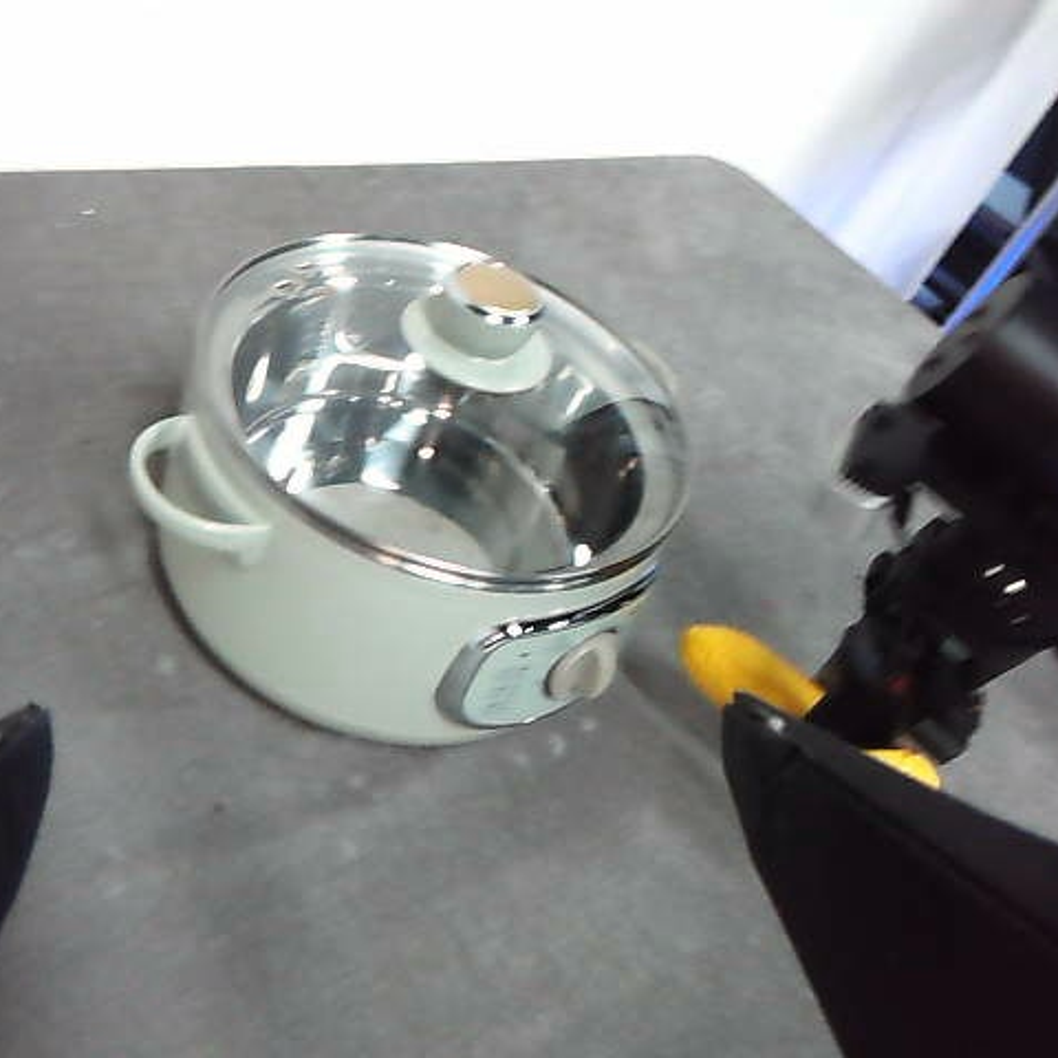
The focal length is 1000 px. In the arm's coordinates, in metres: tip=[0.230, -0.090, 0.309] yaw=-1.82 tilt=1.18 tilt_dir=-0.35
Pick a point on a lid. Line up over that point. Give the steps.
Lid: pixel (441, 422)
Going straight down, the gripper lands: below the image
Gap right in the image ~ 0.084 m
Gap up in the image ~ 0.370 m
Image right, in the arm's axes = (cos(yaw), sin(yaw)) = (cos(-1.82), sin(-1.82)) = (-0.247, -0.969)
Image up, in the arm's axes = (-sin(yaw), cos(yaw)) = (0.969, -0.247)
Move = gap right * image right + gap up * image up = 0.084 * (-0.247, -0.969) + 0.370 * (0.969, -0.247) = (0.338, -0.173) m
Goal = tip + move = (0.230, -0.090) + (0.338, -0.173) = (0.568, -0.263) m
Length of the move = sqrt(0.338**2 + (-0.173)**2) = 0.380 m
Lined up before moving (within 0.02 m)? 0.380 >= 0.02, so no
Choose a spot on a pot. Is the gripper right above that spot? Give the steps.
Pot: pixel (309, 618)
Going straight down, the gripper lands: below the image
Gap right in the image ~ 0.017 m
Gap up in the image ~ 0.198 m
Image right, in the arm's axes = (cos(yaw), sin(yaw)) = (cos(-1.82), sin(-1.82)) = (-0.247, -0.969)
Image up, in the arm's axes = (-sin(yaw), cos(yaw)) = (0.969, -0.247)
Move = gap right * image right + gap up * image up = 0.017 * (-0.247, -0.969) + 0.198 * (0.969, -0.247) = (0.188, -0.065) m
Goal = tip + move = (0.230, -0.090) + (0.188, -0.065) = (0.418, -0.155) m
Length of the move = sqrt(0.188**2 + (-0.065)**2) = 0.199 m
Lined up (within 0.02 m)? 0.199 >= 0.02, so no
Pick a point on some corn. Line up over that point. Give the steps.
Corn: pixel (741, 664)
Going straight down, the gripper lands: below the image
Gap right in the image ~ 0.237 m
Gap up in the image ~ 0.237 m
Image right, in the arm's axes = (cos(yaw), sin(yaw)) = (cos(-1.82), sin(-1.82)) = (-0.247, -0.969)
Image up, in the arm's axes = (-sin(yaw), cos(yaw)) = (0.969, -0.247)
Move = gap right * image right + gap up * image up = 0.237 * (-0.247, -0.969) + 0.237 * (0.969, -0.247) = (0.171, -0.288) m
Goal = tip + move = (0.230, -0.090) + (0.171, -0.288) = (0.401, -0.378) m
Length of the move = sqrt(0.171**2 + (-0.288)**2) = 0.335 m
Lined up before moving (within 0.02 m)? 0.335 >= 0.02, so no
